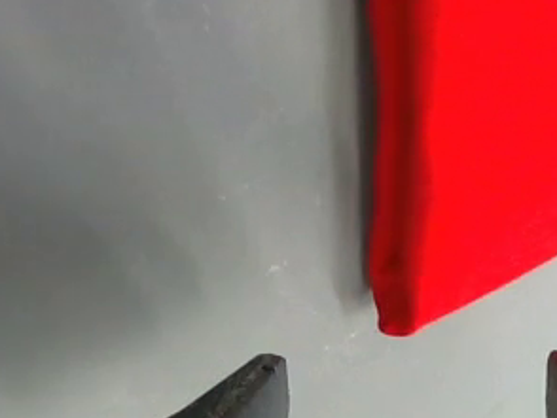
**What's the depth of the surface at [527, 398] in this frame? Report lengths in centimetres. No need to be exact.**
28 cm.

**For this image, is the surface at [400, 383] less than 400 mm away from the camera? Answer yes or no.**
Yes.

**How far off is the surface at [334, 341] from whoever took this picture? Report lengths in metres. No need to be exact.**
0.20 m.

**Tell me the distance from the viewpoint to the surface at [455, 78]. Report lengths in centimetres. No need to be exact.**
16 cm.

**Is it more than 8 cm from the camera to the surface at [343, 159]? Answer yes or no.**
Yes.

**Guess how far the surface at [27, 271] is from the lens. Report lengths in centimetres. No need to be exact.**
14 cm.

